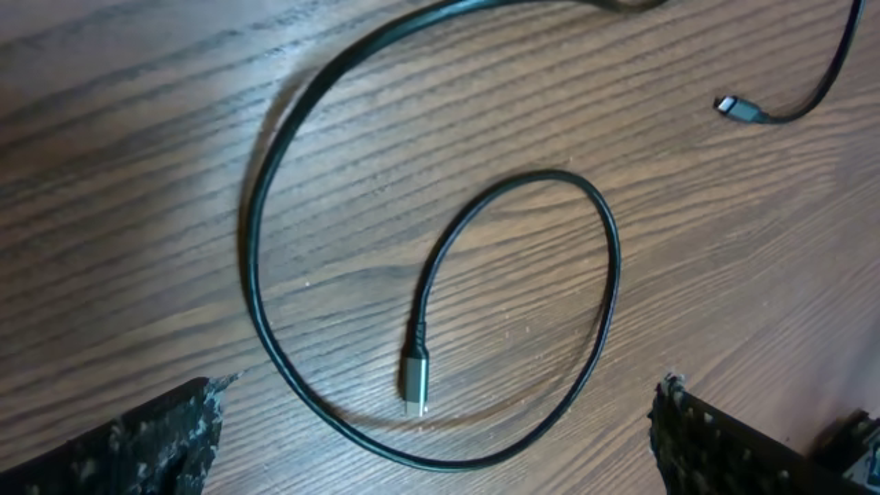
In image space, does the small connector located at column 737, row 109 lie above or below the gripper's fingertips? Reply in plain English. In the photo, the small connector located at column 737, row 109 is above the gripper's fingertips.
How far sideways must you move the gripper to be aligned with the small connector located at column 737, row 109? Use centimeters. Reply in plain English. Close to 17.3cm right.
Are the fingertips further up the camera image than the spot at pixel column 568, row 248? No.
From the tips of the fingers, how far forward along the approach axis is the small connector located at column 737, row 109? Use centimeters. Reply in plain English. Approx. 19.7cm.
